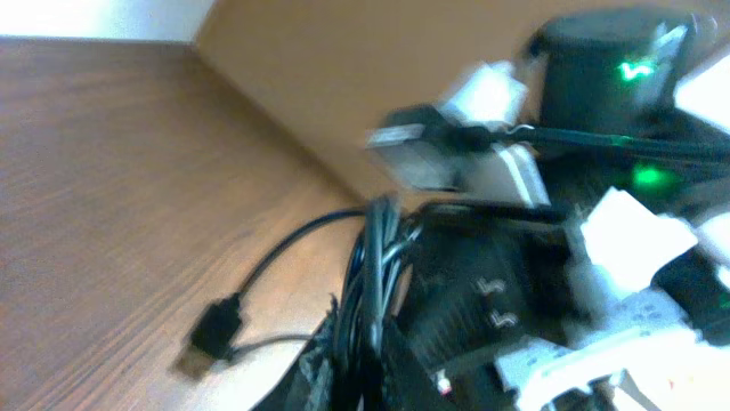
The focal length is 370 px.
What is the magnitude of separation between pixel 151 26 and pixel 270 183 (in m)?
0.395

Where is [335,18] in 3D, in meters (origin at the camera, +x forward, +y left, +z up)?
(0.827, 0.067, 0.421)

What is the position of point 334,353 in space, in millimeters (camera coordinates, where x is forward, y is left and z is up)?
(75, 6, -30)

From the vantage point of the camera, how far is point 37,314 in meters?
0.306

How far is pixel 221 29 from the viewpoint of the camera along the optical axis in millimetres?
871

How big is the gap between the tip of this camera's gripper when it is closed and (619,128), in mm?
177

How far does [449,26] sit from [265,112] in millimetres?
472

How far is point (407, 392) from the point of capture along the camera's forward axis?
0.199 ft

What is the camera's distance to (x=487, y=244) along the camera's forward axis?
0.172 m

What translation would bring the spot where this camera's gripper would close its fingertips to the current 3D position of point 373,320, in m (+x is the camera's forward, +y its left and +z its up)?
(-0.011, -0.003, 0.008)

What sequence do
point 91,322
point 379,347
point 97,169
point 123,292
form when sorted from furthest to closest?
point 97,169 > point 123,292 > point 91,322 > point 379,347

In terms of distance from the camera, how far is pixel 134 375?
32.4 centimetres

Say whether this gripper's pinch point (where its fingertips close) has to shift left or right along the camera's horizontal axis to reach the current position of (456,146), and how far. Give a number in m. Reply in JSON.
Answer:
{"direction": "right", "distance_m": 0.041}

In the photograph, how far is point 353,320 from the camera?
85 millimetres

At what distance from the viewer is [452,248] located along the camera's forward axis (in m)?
0.175

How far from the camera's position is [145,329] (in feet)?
1.174

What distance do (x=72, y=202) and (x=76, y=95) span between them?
0.681ft

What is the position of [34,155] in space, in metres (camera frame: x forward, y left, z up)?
(0.403, 0.364, 0.056)

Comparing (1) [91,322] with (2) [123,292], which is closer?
(1) [91,322]

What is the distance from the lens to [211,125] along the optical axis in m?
0.700

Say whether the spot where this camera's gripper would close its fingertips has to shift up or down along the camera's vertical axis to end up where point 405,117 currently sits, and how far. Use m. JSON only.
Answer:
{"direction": "up", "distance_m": 0.075}

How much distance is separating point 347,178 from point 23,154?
649mm

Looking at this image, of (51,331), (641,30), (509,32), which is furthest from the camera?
(509,32)

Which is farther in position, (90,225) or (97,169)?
(97,169)

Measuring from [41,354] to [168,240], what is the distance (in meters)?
0.176

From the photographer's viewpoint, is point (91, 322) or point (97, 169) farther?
point (97, 169)

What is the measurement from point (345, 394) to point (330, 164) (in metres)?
0.891
